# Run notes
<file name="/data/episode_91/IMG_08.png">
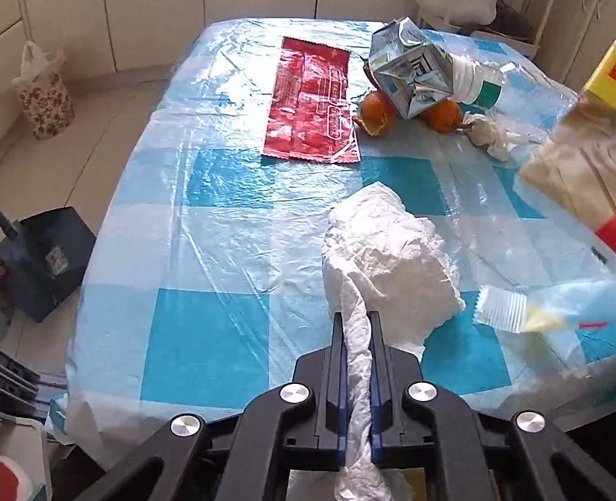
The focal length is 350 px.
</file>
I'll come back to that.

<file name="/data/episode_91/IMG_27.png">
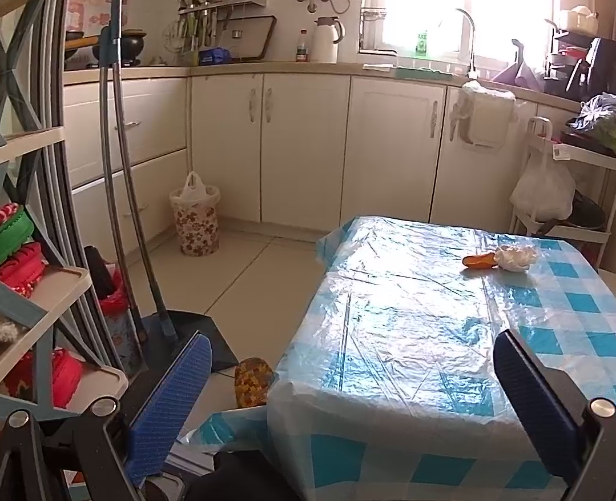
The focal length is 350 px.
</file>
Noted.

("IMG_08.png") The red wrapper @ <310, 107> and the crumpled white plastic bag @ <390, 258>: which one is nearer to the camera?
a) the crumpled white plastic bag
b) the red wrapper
a

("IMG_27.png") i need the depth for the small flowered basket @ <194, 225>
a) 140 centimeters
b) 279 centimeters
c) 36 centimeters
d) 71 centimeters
a

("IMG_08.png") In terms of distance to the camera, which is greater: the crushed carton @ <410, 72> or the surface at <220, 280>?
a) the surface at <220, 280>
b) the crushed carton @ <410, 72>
b

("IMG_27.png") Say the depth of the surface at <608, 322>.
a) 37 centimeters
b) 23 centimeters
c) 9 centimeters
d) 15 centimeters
a

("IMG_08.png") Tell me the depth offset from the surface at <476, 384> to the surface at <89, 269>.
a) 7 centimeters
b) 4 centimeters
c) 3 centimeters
c

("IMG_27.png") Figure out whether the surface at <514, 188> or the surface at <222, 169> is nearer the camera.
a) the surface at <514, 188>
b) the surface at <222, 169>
a

